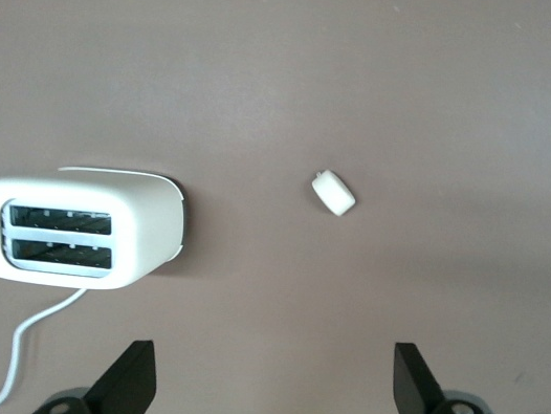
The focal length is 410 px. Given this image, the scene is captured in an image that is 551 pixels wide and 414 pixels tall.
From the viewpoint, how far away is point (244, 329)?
2.141 feet

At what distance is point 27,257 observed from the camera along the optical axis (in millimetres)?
527

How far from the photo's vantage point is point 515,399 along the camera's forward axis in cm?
60.4

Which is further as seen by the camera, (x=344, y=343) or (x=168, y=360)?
(x=168, y=360)

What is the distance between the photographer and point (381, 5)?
0.549 meters

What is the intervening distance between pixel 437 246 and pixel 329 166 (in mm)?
200

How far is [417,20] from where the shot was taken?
21.43 inches

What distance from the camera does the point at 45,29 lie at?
0.625 metres

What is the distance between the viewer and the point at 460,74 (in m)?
0.546

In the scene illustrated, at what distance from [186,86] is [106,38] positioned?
0.456 ft

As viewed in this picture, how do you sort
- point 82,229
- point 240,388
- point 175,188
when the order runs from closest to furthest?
1. point 82,229
2. point 175,188
3. point 240,388

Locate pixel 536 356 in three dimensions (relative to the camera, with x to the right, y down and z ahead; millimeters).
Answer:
(399, 229, 589)

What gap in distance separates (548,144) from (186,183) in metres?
0.525

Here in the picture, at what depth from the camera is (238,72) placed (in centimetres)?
59.2

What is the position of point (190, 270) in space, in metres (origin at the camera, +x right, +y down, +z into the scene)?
(-0.134, 0.101, 0.651)

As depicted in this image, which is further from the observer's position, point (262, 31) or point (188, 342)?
point (188, 342)

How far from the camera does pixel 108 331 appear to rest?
690mm

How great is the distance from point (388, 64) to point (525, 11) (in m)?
0.191

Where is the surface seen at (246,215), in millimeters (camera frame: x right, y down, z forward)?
(-43, 13, 623)

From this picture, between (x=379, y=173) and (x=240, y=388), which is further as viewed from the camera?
(x=240, y=388)

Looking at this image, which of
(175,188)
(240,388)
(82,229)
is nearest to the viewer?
(82,229)

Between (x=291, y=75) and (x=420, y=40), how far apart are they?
18.4 centimetres

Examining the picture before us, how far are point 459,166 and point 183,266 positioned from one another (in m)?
0.444
